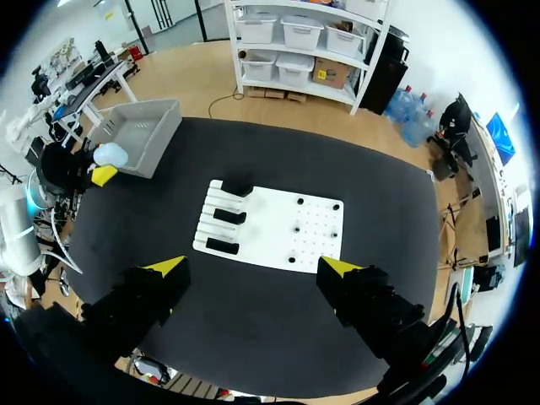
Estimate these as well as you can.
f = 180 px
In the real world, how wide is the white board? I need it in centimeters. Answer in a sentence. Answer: It's about 15.5 centimetres across.
